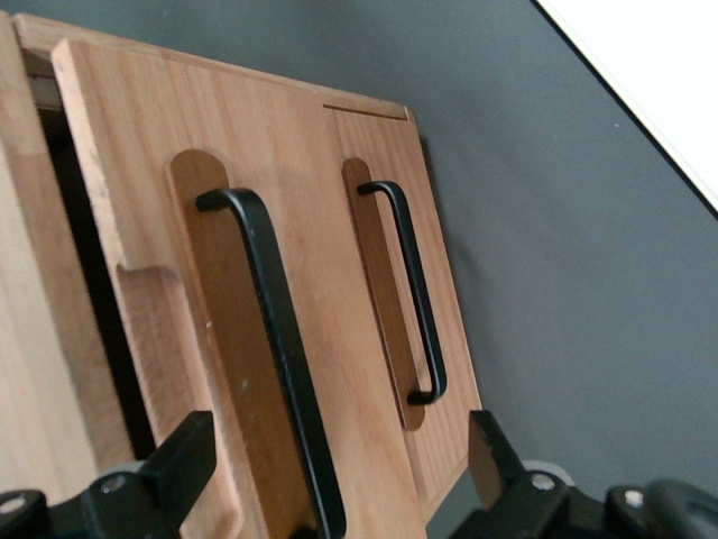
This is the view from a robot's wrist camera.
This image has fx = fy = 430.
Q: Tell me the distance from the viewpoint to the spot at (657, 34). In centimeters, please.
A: It's about 29.7 cm away.
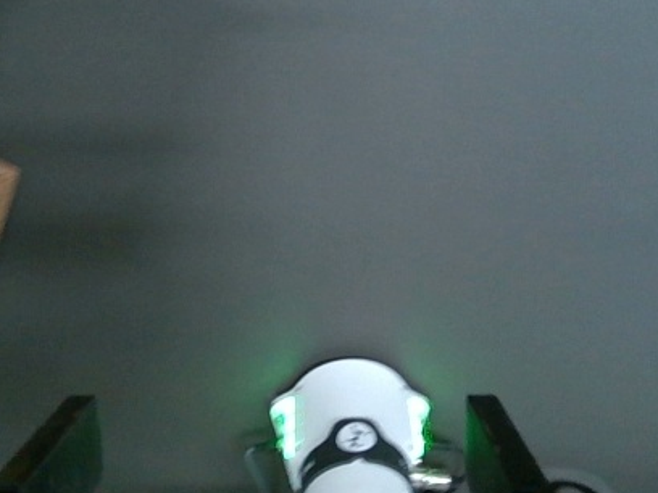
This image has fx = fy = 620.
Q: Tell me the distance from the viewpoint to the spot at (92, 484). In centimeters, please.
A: It's about 13.9 cm away.
